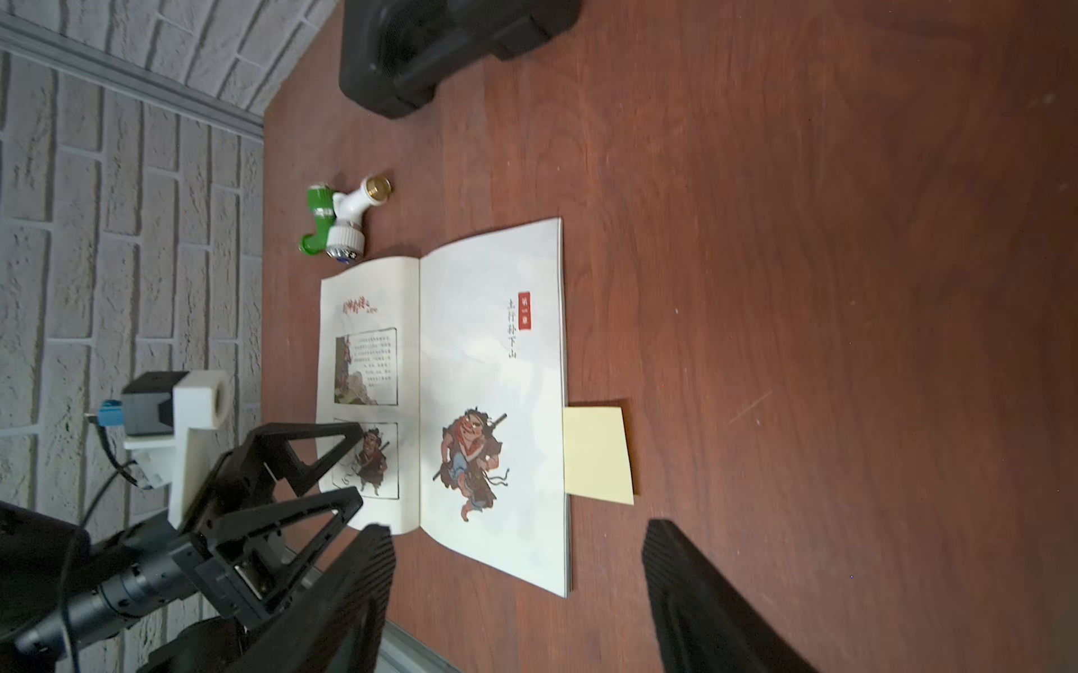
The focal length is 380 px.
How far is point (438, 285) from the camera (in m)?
0.34
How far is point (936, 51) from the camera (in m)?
0.15
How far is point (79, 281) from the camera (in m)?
0.58
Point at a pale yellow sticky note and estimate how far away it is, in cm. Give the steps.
Position in the image: (593, 426)
Edges: (564, 457), (628, 454)
Size in the image = sqrt((628 - 564)^2 + (457 - 454)^2) = 64 px
Real size ≈ 4.3 cm
Distance from the camera = focal length * real size / size in the image = 380 * 4.3 / 64 = 25.5 cm
